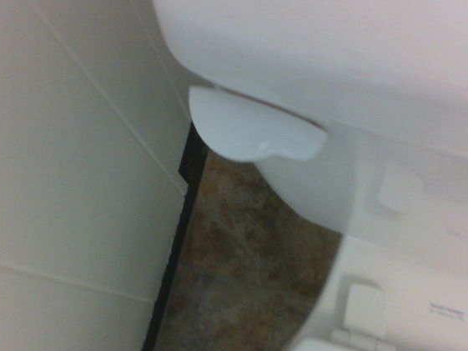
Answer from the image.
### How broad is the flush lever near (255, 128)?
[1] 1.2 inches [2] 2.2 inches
1

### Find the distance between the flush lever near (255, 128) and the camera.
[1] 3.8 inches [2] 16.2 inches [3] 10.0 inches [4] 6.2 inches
3

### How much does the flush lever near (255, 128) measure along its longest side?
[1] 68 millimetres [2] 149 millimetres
1

